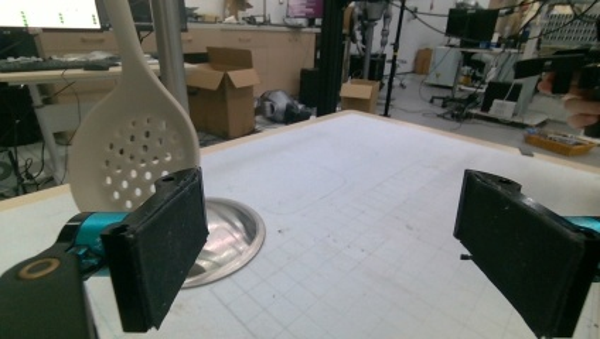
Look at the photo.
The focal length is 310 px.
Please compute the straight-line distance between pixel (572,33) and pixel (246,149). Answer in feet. 13.6 feet
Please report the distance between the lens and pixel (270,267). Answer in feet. 0.9 feet
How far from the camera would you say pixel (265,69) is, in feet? 10.3 feet
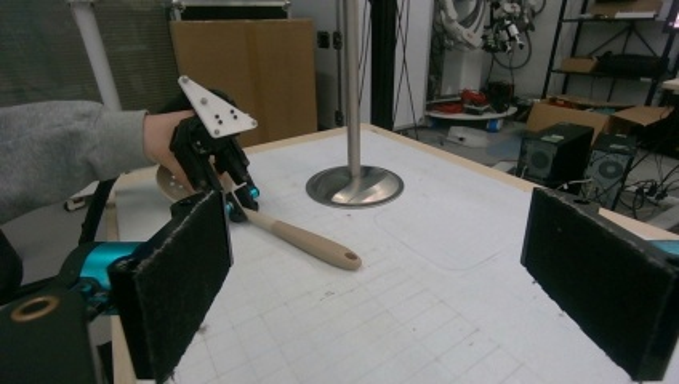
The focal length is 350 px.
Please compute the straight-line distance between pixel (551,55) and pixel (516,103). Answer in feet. 1.6 feet
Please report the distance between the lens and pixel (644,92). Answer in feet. 9.2 feet
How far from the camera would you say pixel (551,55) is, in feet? 10.2 feet
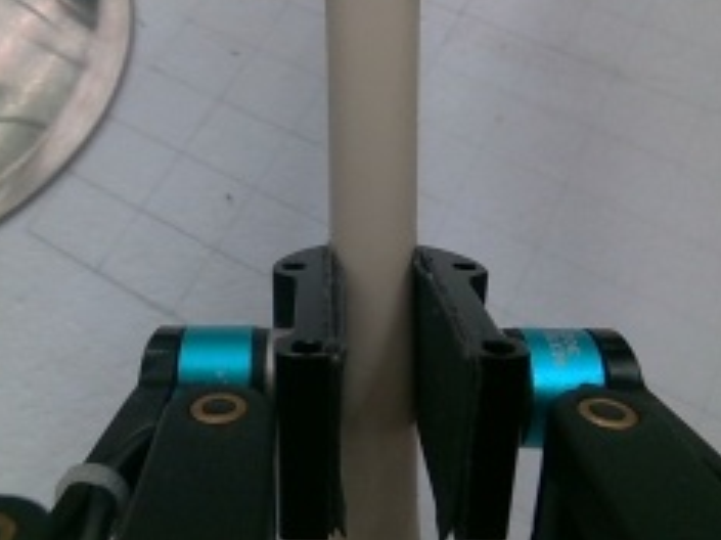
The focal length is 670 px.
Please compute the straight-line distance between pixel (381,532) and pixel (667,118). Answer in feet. 0.5 feet
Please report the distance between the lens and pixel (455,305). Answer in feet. 0.3 feet
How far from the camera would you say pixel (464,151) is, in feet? 0.6 feet
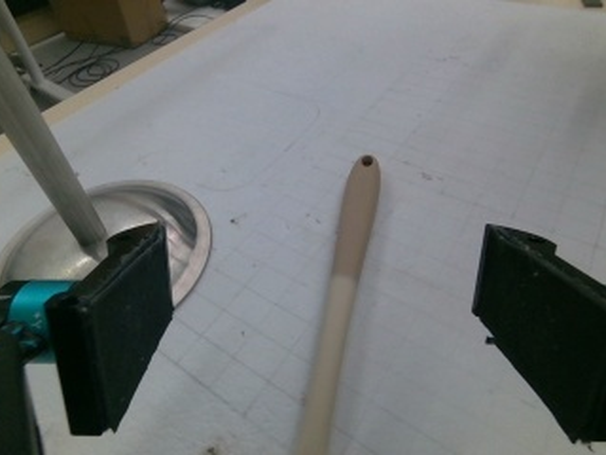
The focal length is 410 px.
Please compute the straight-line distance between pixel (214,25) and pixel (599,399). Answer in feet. 1.9 feet
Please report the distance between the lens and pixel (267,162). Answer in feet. 1.1 feet
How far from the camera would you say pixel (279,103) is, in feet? 1.3 feet
